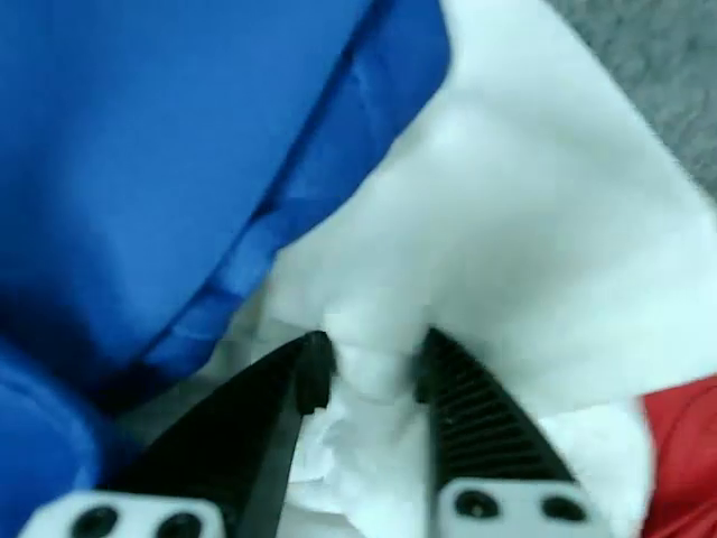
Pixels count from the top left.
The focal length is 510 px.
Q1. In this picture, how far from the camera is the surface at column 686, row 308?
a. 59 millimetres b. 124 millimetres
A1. b.

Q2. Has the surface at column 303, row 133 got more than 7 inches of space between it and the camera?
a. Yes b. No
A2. b.

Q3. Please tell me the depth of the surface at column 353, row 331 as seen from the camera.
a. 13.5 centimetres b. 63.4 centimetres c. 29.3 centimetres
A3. a.

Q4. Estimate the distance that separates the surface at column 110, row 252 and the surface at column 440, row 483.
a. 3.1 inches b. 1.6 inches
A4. a.

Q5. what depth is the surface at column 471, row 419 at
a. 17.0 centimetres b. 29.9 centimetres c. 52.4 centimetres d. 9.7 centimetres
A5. d.

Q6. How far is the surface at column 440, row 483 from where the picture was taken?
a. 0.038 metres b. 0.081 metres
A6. b.

